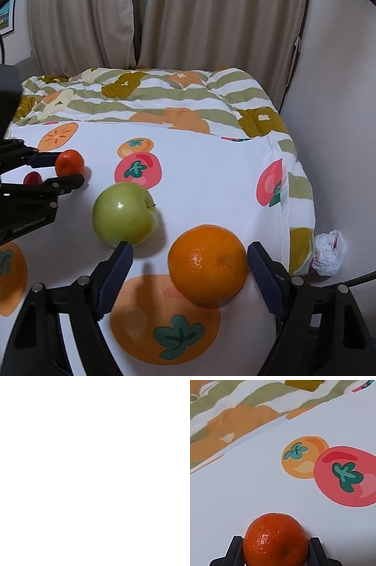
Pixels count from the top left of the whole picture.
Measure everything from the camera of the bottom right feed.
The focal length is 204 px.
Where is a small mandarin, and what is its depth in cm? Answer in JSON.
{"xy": [275, 546], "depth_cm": 10.1}
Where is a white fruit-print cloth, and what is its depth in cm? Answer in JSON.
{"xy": [245, 473], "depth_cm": 18.1}
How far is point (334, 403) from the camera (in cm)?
21.3
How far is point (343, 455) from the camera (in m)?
0.168
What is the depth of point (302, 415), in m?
0.212
